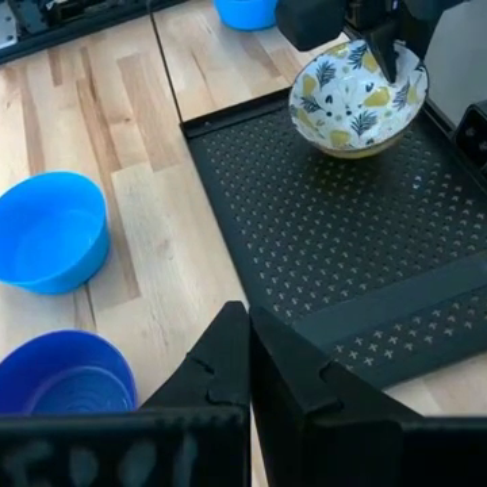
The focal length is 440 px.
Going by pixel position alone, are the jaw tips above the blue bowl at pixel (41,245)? No.
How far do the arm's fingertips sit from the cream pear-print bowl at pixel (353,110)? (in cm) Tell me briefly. I'd put it at 36.9 centimetres.
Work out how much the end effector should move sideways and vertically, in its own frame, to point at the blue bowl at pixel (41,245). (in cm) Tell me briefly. The gripper should go 17.7 centimetres left and 8.7 centimetres down.
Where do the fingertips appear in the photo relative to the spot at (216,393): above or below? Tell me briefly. In the photo, the fingertips are above the spot at (216,393).
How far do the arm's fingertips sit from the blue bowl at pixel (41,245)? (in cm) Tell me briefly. I'd put it at 36.0 centimetres.
